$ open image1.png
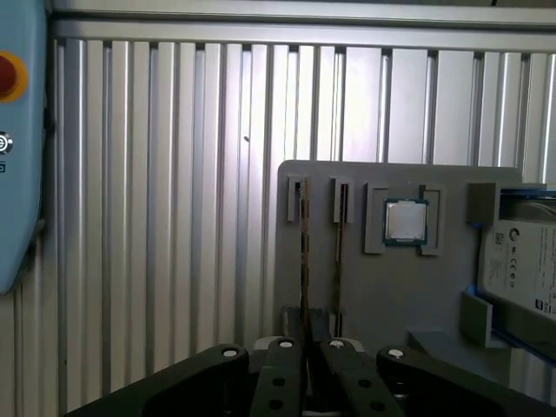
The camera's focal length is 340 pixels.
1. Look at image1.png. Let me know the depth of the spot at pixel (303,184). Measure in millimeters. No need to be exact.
roughly 275 millimeters
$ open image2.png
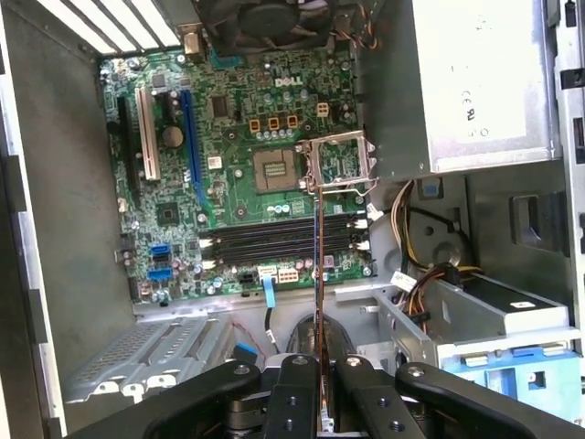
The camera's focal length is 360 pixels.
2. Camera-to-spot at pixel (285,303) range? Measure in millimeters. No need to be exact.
roughly 378 millimeters
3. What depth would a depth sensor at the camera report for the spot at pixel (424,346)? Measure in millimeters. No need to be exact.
roughly 242 millimeters
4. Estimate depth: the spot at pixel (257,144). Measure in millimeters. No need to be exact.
roughly 354 millimeters
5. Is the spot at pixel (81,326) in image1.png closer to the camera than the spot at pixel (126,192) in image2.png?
yes
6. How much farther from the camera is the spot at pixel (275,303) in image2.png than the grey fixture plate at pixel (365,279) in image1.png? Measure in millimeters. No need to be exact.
85 millimeters
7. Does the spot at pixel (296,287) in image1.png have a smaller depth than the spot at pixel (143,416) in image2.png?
no
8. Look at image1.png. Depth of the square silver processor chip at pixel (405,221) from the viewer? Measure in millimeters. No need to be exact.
roughly 279 millimeters
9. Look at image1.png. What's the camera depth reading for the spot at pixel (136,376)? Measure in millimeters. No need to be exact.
roughly 304 millimeters
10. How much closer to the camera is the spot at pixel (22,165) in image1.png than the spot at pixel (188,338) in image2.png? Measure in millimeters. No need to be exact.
42 millimeters
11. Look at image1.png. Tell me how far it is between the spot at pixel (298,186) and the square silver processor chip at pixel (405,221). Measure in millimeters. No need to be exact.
roughly 91 millimeters
